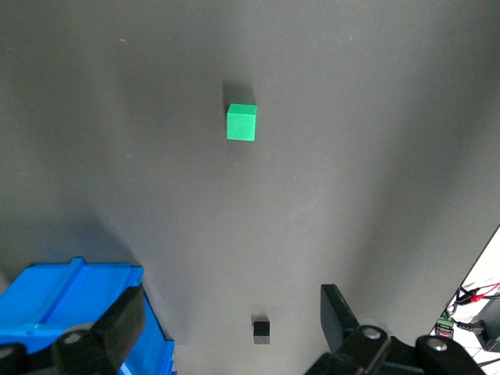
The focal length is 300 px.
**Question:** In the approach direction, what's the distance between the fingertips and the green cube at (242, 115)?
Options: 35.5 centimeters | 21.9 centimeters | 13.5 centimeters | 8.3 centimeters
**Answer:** 21.9 centimeters

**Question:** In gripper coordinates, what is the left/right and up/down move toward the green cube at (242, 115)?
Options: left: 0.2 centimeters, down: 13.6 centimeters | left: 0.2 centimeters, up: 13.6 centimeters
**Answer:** left: 0.2 centimeters, up: 13.6 centimeters

